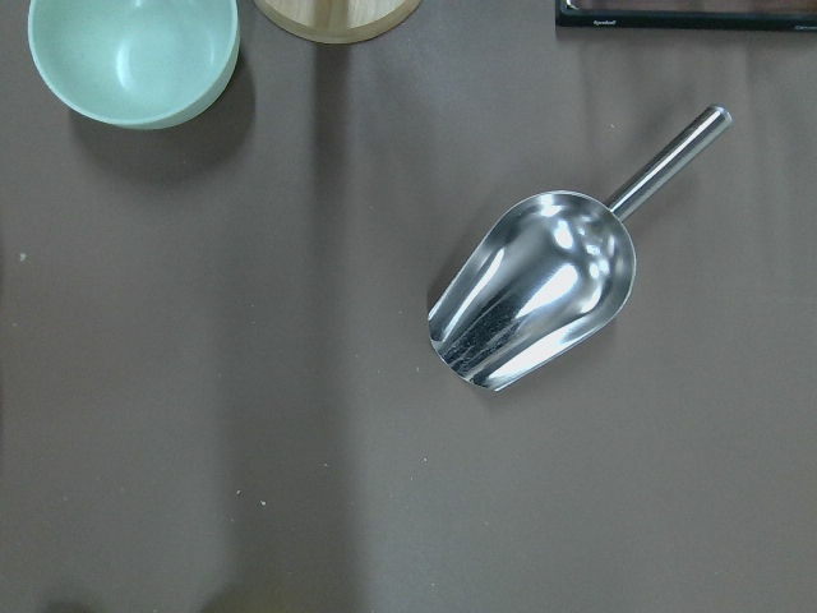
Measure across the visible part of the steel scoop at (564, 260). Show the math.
Physical size ≈ 24.0 cm
Endpoints: (455, 370), (718, 106)
Apparent size = √((718 − 455)² + (370 − 106)²) = 373 px
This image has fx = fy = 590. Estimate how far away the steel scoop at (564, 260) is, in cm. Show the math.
Depth = focal length × physical size ÷ apparent size = 590 × 24.0 ÷ 373 = 38.0 cm
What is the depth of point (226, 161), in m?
0.428
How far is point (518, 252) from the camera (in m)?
0.392
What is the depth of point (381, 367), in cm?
42.0
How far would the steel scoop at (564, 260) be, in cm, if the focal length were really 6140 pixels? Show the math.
Depth = focal length × physical size ÷ apparent size = 6140 × 24.0 ÷ 373 = 395.1 cm
